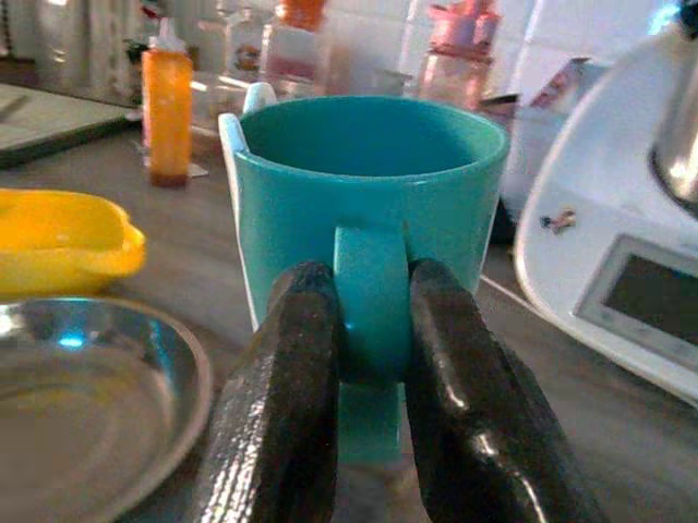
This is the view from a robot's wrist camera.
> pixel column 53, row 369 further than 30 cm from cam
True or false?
false
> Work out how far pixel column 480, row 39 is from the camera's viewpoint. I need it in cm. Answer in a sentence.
It's roughly 45.4 cm from the lens.
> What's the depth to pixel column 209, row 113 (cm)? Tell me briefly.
61.1 cm.
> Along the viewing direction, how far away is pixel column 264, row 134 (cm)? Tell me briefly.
About 14.9 cm from the camera.
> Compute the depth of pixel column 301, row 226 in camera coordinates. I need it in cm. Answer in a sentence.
It's 10.4 cm away.
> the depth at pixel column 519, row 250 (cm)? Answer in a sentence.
That's 38.3 cm.
